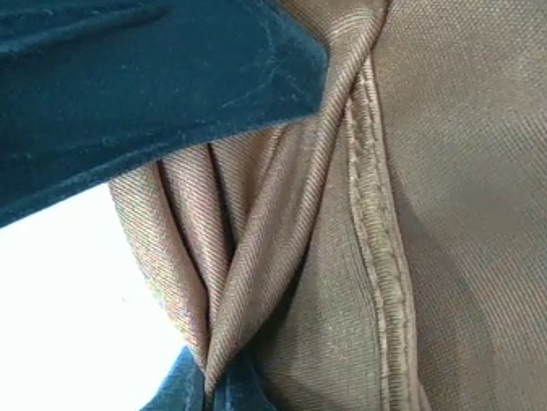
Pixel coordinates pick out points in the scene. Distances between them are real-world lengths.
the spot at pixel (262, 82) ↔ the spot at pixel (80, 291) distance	5 in
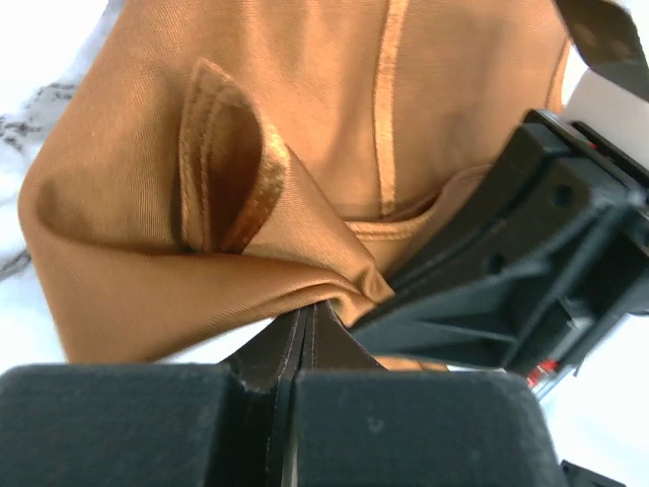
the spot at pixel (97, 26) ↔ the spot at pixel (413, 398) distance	4 in
